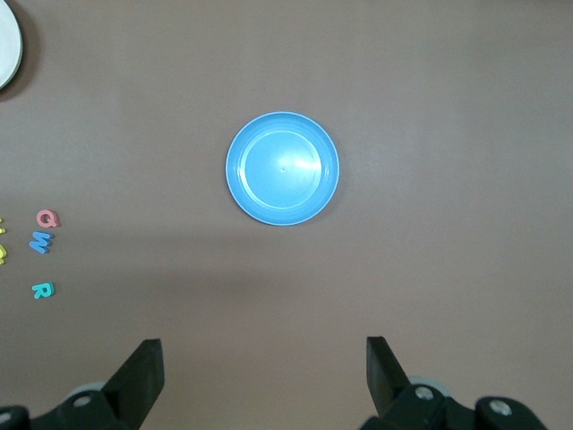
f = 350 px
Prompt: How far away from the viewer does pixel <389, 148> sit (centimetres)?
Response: 62.2

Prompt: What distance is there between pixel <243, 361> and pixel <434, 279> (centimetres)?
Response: 39.0

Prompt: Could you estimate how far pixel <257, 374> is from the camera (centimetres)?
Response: 65.7

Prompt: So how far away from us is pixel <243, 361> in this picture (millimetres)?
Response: 655

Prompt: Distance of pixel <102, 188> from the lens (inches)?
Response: 24.9

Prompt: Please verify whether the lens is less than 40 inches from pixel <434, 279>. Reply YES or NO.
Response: YES

